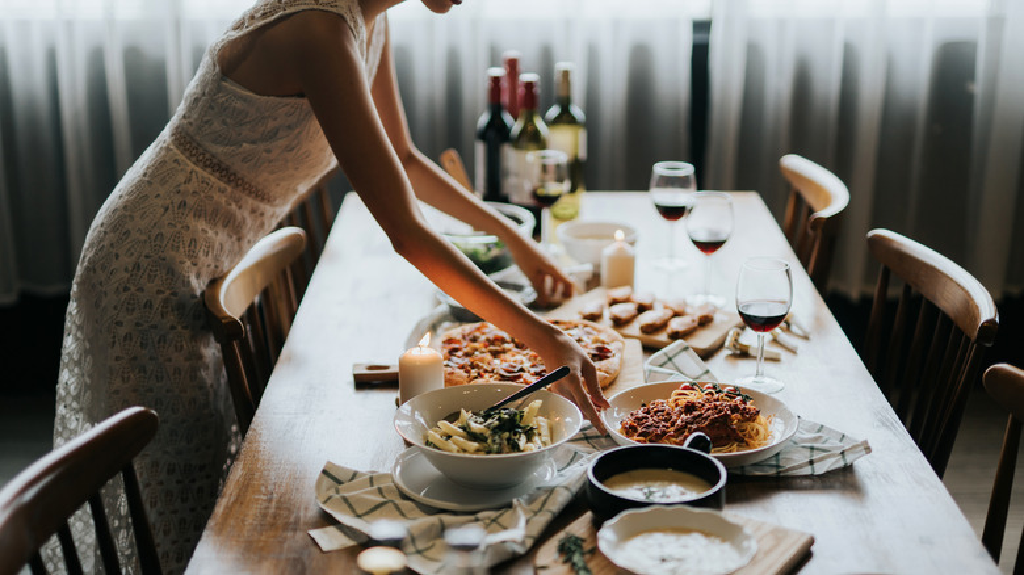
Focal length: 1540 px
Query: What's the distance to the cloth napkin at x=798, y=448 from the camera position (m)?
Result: Around 2.091 meters.
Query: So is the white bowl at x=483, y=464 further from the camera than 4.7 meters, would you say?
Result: no
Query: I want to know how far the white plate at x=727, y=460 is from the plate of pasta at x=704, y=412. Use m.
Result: About 0.087 meters.
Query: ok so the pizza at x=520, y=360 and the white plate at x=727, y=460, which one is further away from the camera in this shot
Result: The pizza is further away.
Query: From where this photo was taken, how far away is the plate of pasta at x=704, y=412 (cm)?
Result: Its depth is about 208.2 centimeters.
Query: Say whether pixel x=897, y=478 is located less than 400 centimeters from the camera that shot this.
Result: yes
